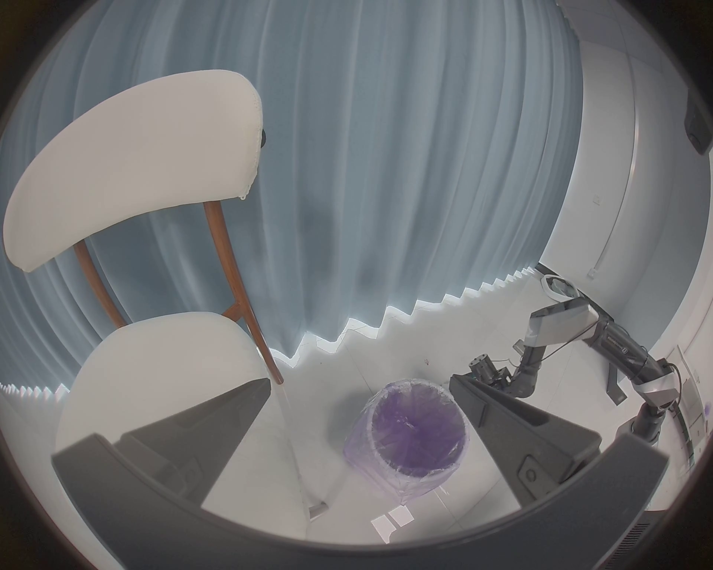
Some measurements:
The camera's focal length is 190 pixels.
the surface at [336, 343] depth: 80.2 centimeters
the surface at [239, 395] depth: 6.6 centimeters
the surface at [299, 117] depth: 34.1 centimeters
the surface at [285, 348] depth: 66.0 centimeters
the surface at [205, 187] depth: 18.2 centimeters
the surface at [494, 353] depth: 78.1 centimeters
